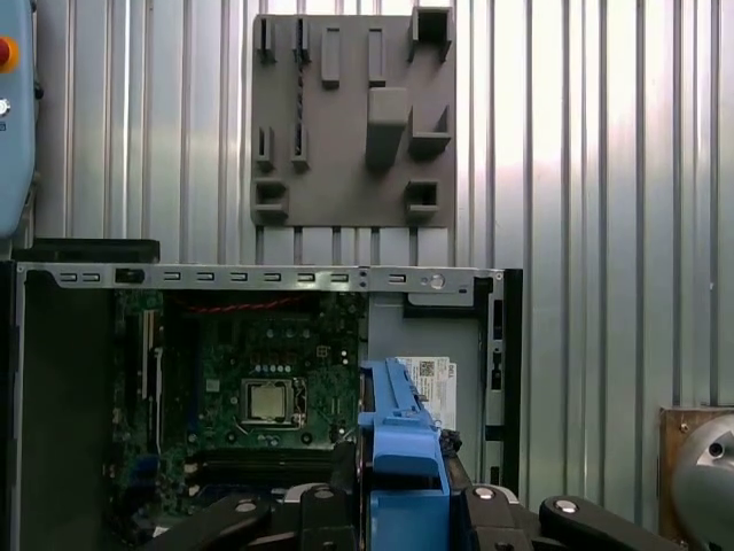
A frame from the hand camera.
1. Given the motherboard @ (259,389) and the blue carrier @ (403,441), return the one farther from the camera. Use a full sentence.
When the motherboard @ (259,389) and the blue carrier @ (403,441) are compared by camera distance, the farther is the motherboard.
